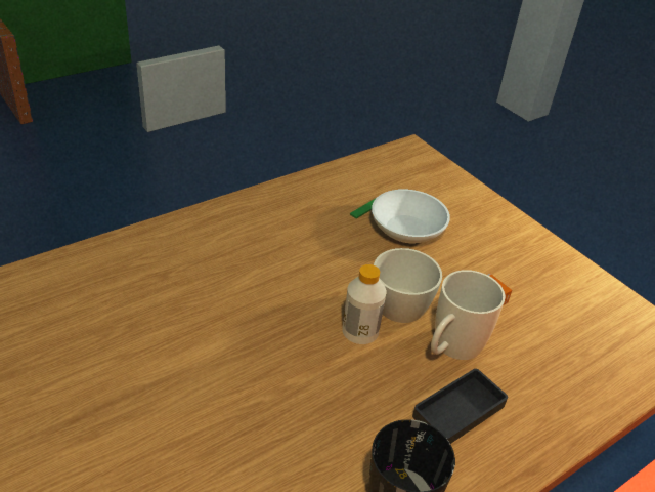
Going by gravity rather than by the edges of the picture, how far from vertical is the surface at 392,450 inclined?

4°.

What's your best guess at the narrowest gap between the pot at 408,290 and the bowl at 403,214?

3.2 inches.

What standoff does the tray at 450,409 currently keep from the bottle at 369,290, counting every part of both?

5.4 inches.

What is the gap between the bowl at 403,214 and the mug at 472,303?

6.5 inches.

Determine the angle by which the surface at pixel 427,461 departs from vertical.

4°.

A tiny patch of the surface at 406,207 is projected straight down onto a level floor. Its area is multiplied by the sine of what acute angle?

45°.

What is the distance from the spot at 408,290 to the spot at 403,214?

8.3 inches.

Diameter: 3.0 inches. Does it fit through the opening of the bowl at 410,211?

Yes.

